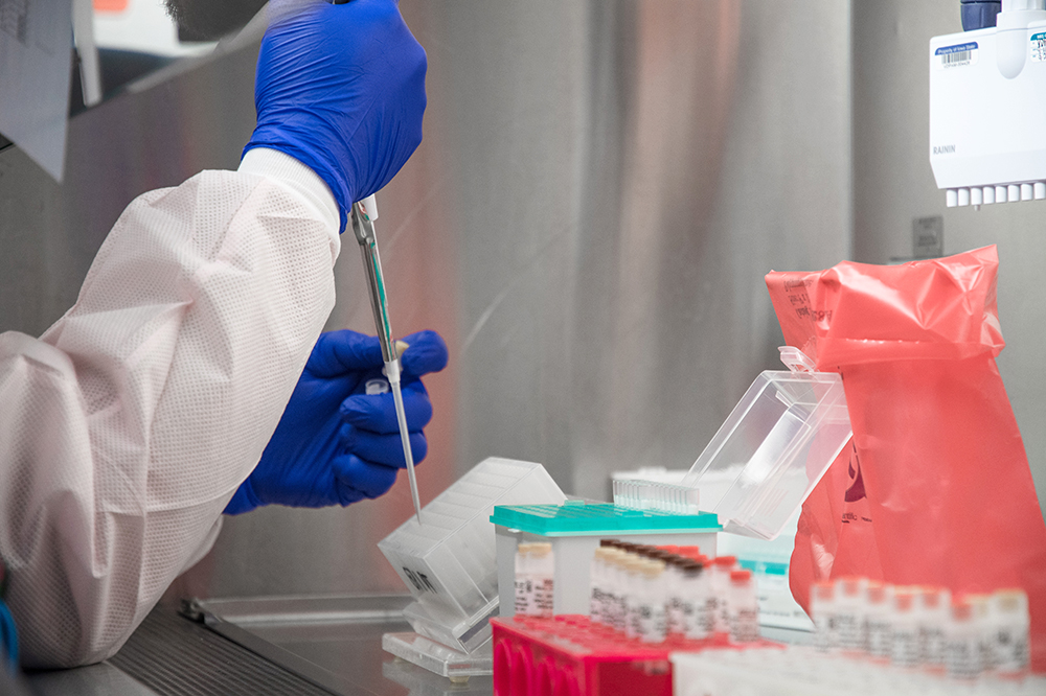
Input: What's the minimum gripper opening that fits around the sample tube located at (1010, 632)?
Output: roughly 1.3 cm
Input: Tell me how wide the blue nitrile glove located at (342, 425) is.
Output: The blue nitrile glove located at (342, 425): about 8.6 cm.
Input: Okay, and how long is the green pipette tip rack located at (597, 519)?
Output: Estimated 11.0 cm.
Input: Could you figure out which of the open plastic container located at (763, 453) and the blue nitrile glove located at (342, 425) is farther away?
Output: The blue nitrile glove is further.
